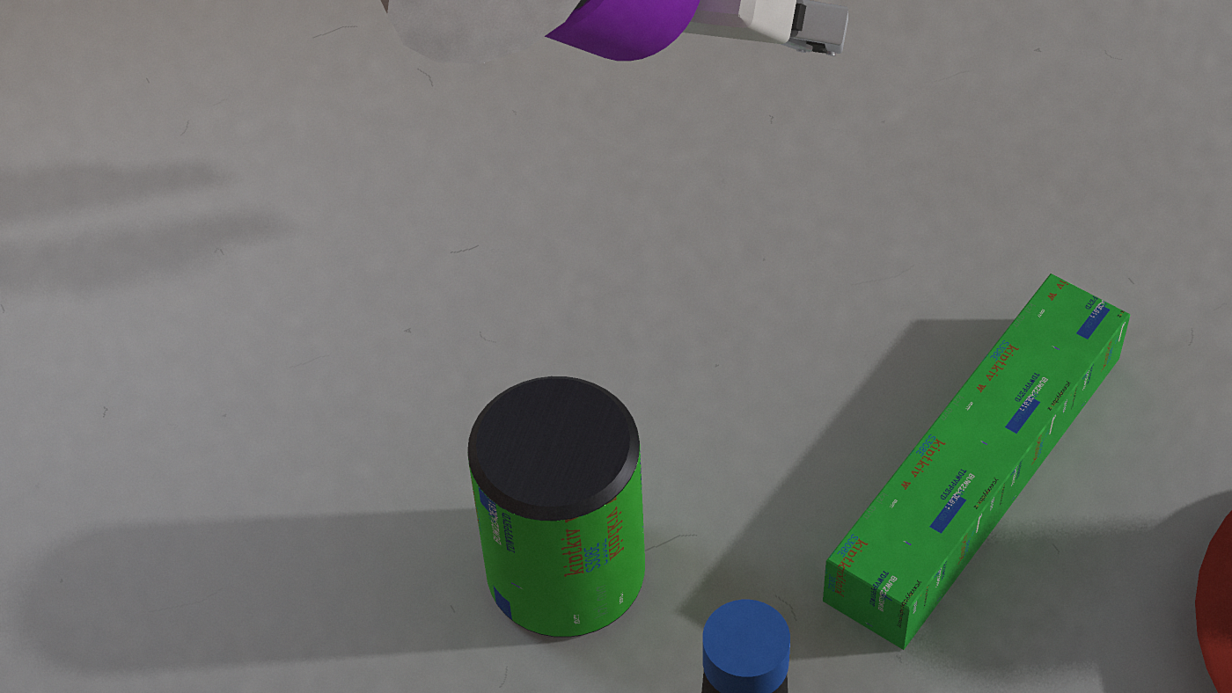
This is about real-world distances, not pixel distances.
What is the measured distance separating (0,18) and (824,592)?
590 millimetres

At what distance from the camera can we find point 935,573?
3.301 feet

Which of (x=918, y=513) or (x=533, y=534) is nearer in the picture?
(x=533, y=534)

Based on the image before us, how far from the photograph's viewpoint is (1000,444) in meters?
1.045

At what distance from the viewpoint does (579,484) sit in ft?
3.133

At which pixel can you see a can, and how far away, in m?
(559, 505), 0.949 m

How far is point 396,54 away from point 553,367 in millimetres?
233

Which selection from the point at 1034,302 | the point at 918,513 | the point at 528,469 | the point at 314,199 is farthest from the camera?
the point at 314,199

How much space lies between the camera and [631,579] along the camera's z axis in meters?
1.024

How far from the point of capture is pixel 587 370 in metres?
1.125

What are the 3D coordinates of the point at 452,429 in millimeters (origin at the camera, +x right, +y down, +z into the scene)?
(-80, 41, 1106)

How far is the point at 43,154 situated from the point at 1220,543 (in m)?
0.644

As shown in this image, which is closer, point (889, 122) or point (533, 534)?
point (533, 534)

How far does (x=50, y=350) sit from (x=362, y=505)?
19.0 cm

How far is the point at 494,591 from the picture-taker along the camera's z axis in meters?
1.035

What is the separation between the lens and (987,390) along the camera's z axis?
3.487 ft

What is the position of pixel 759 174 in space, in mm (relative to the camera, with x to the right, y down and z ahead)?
(76, -91, 1196)

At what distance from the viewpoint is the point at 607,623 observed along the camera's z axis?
1033 millimetres
